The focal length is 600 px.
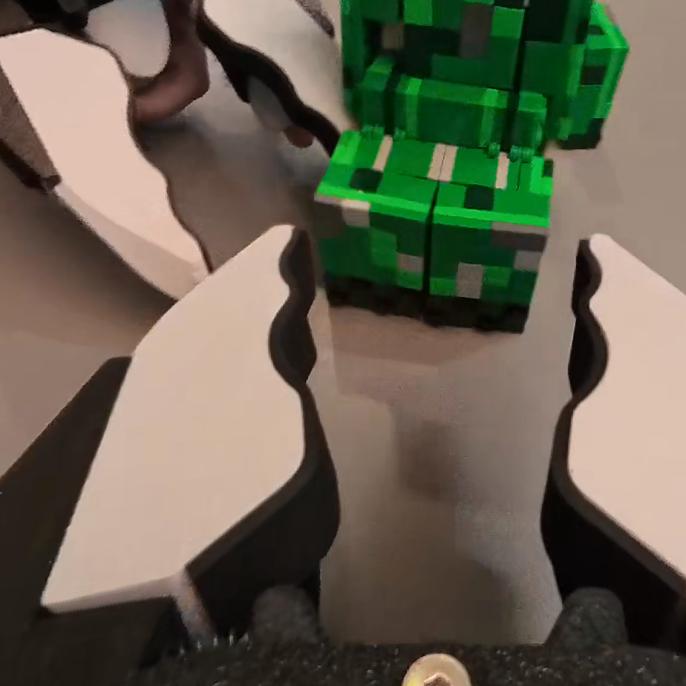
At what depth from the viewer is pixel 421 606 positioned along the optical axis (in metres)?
0.155

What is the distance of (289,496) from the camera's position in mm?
74

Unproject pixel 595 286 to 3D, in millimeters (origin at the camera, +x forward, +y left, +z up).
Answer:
(100, -46, 10)

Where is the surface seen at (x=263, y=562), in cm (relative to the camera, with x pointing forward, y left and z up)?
(7.3, 0.7, -2.4)

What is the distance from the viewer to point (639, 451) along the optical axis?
0.072 meters

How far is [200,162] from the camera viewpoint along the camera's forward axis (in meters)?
0.251

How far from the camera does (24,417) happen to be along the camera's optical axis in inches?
7.70

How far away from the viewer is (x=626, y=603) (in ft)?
0.217

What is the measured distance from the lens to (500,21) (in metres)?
0.145

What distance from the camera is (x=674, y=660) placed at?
5.0 centimetres

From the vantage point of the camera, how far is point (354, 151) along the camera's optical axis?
171 millimetres
